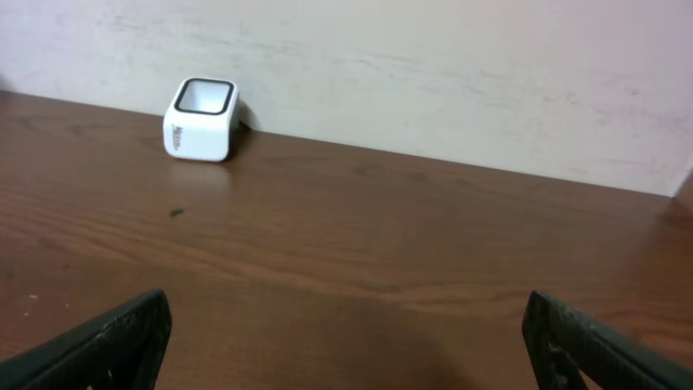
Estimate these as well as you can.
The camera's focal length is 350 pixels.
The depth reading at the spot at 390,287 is 334 mm.
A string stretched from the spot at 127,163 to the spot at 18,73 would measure 346 mm.
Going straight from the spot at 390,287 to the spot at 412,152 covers 311 mm.
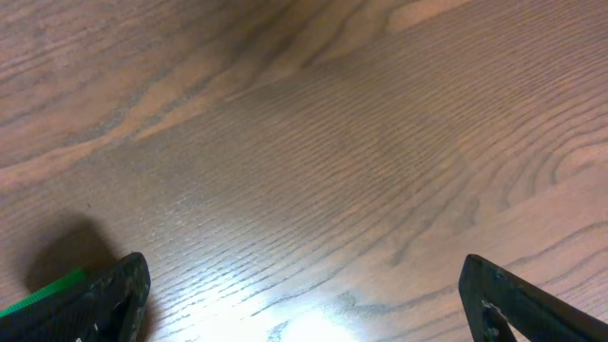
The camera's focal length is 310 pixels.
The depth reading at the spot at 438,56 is 260 mm.
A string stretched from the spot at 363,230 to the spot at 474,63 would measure 173 mm.
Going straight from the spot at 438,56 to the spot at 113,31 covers 260 mm.
